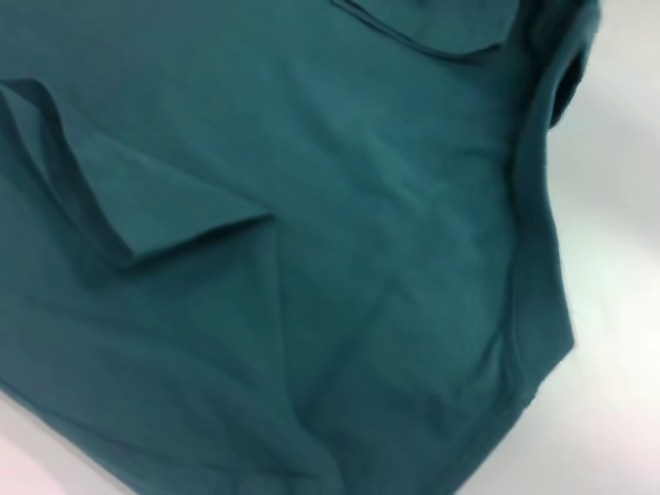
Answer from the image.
distance camera the spot at (163, 161)
I need it in cm. Reply in plain English.
The estimated depth of the spot at (163, 161) from the camera is 30.4 centimetres.

What's the distance from my viewpoint to the spot at (124, 400)? I need it in cm. Reply in plain English.
Measured from the camera, the spot at (124, 400) is 23.8 centimetres away.

How far away from the viewer does the spot at (150, 193) sit? I need it in cm. Reply in plain English.
The image puts the spot at (150, 193) at a depth of 28.9 centimetres.

Which is nearer to us in this shot, the spot at (340, 352) or the spot at (276, 89)? Reply in plain English.
Of the spot at (276, 89) and the spot at (340, 352), the one nearer the lens is the spot at (340, 352).

depth of the spot at (526, 200)
I need it in cm. Reply in plain English.
Seen from the camera, the spot at (526, 200) lies at a depth of 32.8 centimetres.

How far away does the spot at (402, 142) sit from the point where this was shot? I need it in cm. Reply in plain English.
The camera's distance to the spot at (402, 142) comes out to 33.6 centimetres.

